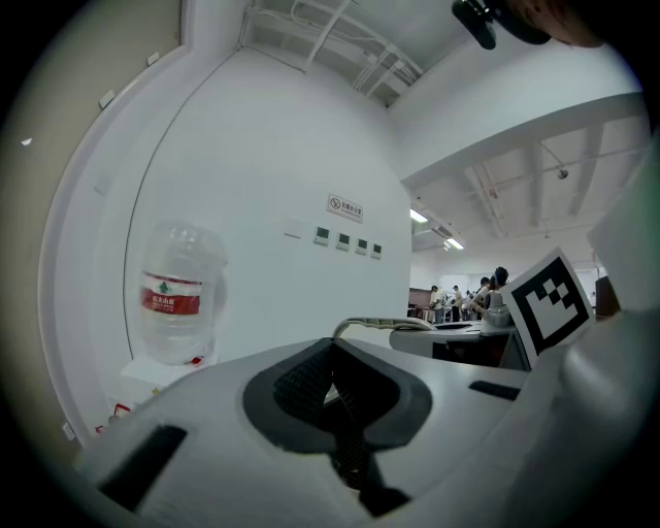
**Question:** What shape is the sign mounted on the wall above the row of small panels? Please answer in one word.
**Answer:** Rectangular

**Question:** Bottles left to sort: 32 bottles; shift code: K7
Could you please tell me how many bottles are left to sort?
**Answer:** 32 bottles

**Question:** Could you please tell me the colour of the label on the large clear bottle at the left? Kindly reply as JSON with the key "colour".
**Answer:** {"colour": "red"}

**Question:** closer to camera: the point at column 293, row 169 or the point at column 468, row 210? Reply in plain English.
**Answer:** Between the point at column 468, row 210 and the point at column 293, row 169, the nearer to the camera turns out to be the point at column 293, row 169.

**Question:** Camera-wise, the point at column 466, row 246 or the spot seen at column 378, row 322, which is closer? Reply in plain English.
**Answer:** Of the point at column 466, row 246 and the spot seen at column 378, row 322, the shallower in depth is the spot seen at column 378, row 322.

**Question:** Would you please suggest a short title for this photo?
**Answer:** Gripper's view of a bright workspace

